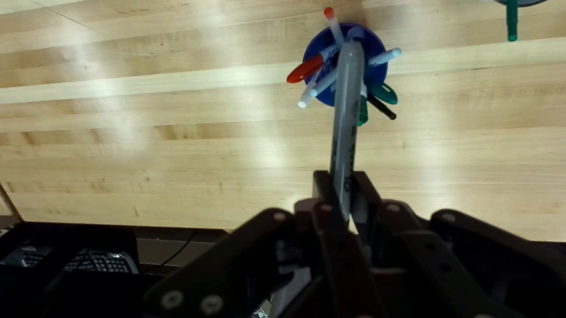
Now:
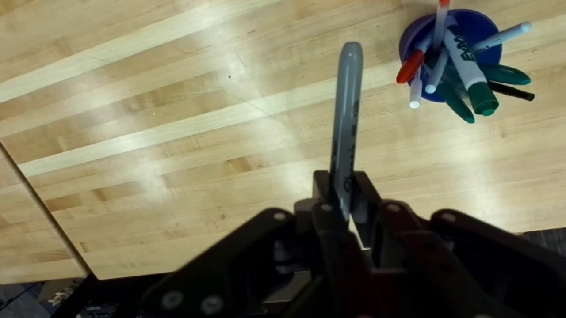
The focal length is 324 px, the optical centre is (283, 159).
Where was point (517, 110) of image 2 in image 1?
[419, 126]
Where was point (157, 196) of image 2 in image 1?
[85, 149]
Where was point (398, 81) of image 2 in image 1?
[287, 80]
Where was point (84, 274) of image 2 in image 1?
[10, 214]
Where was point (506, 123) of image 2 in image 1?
[407, 137]
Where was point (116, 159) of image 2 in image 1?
[45, 105]
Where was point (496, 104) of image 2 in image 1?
[366, 118]
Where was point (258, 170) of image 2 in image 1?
[184, 140]
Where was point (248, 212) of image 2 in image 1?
[172, 179]
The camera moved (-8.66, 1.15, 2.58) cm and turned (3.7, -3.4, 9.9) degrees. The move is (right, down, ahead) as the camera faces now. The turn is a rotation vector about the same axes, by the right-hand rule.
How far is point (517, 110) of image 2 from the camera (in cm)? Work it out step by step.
In image 1: (419, 126)
Lens distortion: small
Without the rotation = (419, 126) rotated by (-3.7, 3.4, -9.9) degrees = (435, 121)
Disparity in x = 435 - 517 = -82 px
Pixels from centre = 435 - 283 = 152 px
Depth = (focal length · move right - pixels from centre · move ahead) / disparity = (324 · (-8.66) - 152 · 2.58) / (-82) = (-2805.84 - 392.16) / (-82) = -3198 / (-82) = 39.0 cm
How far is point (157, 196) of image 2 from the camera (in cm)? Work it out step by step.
In image 1: (85, 149)
Lens distortion: small
Without the rotation = (85, 149) rotated by (-3.7, 3.4, -9.9) degrees = (113, 201)
Disparity in x = 113 - 157 = -44 px
Pixels from centre = 113 - 283 = -170 px
Depth = (focal length · move right - pixels from centre · move ahead) / disparity = (324 · (-8.66) - (-170) · 2.58) / (-44) = (-2805.84 - (-438.6)) / (-44) = -2367.24 / (-44) = 53.8 cm
